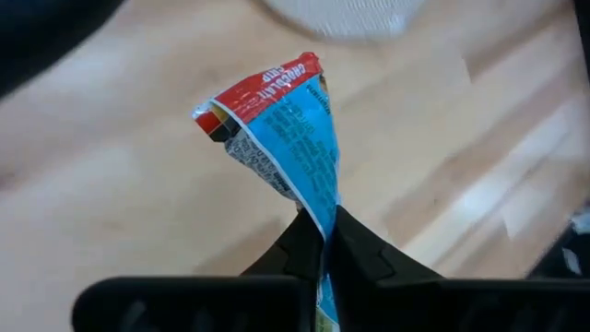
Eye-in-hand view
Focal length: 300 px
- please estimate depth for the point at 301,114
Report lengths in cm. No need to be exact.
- About 9 cm.
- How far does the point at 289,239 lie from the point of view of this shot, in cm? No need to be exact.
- Roughly 8 cm.
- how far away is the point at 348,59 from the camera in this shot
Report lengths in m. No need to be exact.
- 0.22 m.
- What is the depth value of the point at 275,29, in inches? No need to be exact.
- 8 in from the camera.
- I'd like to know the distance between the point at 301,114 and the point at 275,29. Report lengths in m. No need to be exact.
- Looks like 0.13 m.
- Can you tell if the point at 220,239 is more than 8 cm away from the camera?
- yes
